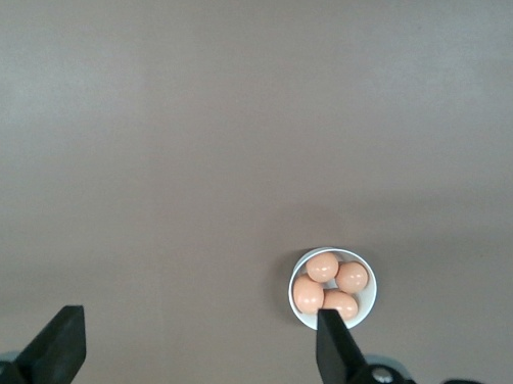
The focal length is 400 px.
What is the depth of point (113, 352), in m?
0.588
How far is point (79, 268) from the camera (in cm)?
57.3
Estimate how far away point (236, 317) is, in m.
0.579
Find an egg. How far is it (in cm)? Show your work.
Location: (322, 268)
Endpoints: (309, 274), (337, 260)
Size in the image = sqrt((337 - 309)^2 + (274 - 260)^2) = 31 px
Real size: about 4.3 cm
Distance = focal length * real size / size in the image = 400 * 4.3 / 31 = 55.5 cm
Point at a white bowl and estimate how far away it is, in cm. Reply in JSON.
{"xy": [365, 298], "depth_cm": 53.6}
